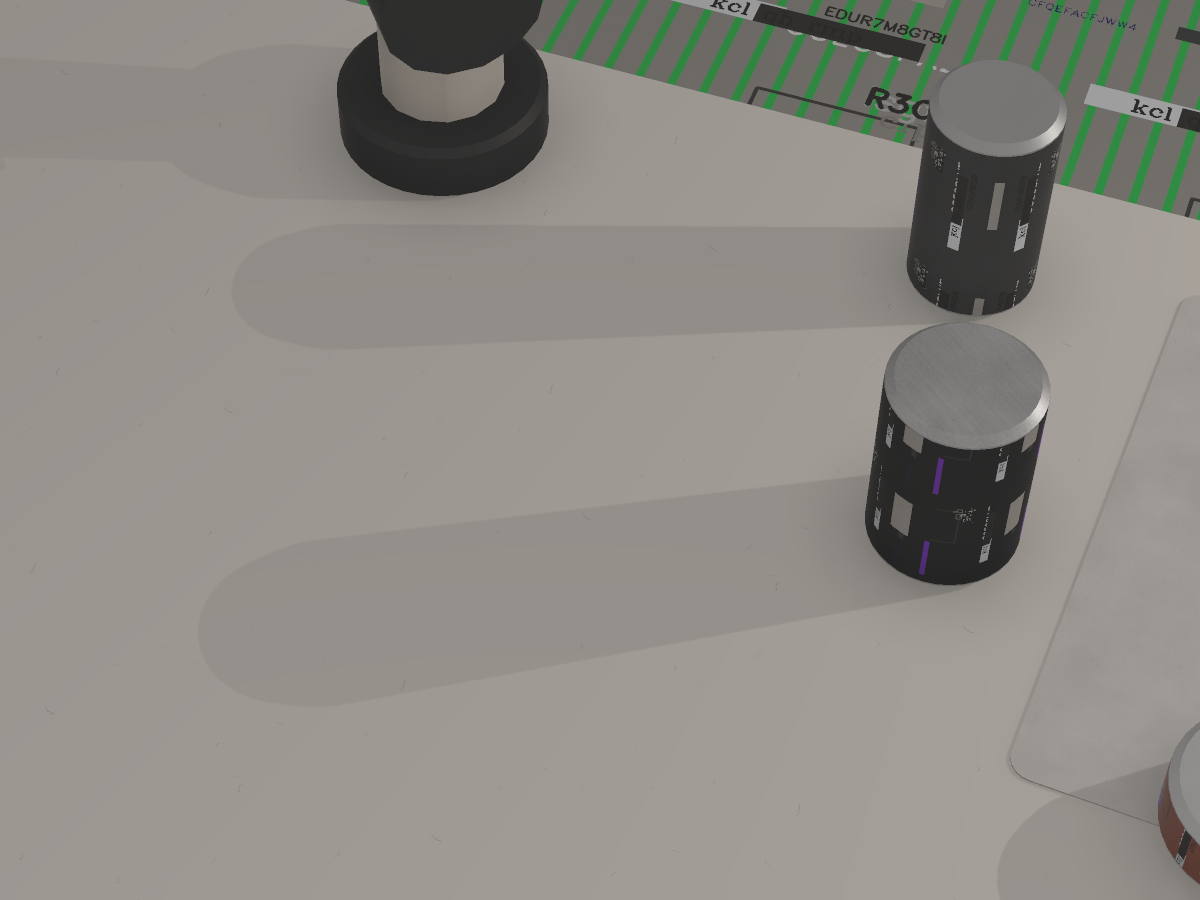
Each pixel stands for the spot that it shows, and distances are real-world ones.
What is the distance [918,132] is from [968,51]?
12.0 centimetres

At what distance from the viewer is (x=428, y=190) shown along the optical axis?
4.541 feet

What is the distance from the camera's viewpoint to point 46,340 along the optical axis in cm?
132.6

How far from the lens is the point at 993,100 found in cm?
126.5

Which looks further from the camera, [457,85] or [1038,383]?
[457,85]

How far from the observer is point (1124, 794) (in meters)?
1.162

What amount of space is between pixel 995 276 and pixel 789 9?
3.891ft

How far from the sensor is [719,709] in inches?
46.84

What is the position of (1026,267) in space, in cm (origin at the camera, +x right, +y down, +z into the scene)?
(21.4, -9.2, 132.0)

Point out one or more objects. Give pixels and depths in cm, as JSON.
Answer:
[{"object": "can", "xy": [955, 452], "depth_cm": 115.3}]

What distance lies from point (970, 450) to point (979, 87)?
0.700 ft

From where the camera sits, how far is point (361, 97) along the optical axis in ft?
4.556

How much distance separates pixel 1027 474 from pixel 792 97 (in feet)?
4.059

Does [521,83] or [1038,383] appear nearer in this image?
[1038,383]

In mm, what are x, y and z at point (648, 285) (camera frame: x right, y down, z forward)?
(25, -85, 1353)

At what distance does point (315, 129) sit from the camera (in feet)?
4.669

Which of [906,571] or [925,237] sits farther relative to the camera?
[925,237]

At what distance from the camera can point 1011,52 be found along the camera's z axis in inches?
95.23
